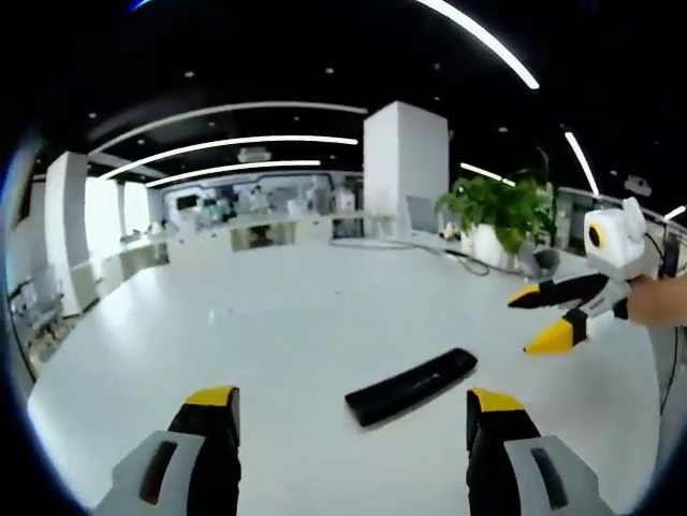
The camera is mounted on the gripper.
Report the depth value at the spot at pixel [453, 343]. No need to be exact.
approx. 27 centimeters

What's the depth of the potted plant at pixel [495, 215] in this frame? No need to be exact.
approx. 56 centimeters

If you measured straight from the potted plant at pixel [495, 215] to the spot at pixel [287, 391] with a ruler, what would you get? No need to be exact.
approx. 66 centimeters

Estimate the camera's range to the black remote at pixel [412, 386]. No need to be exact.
approx. 20 centimeters

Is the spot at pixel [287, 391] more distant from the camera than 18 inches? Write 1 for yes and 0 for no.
0

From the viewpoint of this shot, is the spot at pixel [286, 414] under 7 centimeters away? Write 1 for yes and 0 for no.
0

